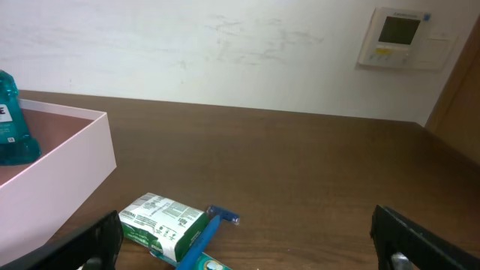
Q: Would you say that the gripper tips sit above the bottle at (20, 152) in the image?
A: No.
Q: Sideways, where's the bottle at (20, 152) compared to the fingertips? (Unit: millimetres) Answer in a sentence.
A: To line the gripper up with the bottle at (20, 152), it needs to move 309 millimetres left.
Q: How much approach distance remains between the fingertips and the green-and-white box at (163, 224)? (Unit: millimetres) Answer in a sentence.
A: The approach-axis offset between the TCP and the green-and-white box at (163, 224) is 115 millimetres.
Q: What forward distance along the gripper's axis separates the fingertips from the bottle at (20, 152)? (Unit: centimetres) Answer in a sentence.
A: Looking down the gripper's axis, the fingertips are behind the bottle at (20, 152) by 22.5 centimetres.
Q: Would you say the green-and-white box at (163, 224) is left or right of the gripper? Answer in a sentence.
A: To reach the green-and-white box at (163, 224), the hand has to go left.
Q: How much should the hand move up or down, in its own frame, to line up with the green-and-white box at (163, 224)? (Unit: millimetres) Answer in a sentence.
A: The up/down offset of the green-and-white box at (163, 224) from the tool axis, in gripper coordinates, is 116 millimetres down.
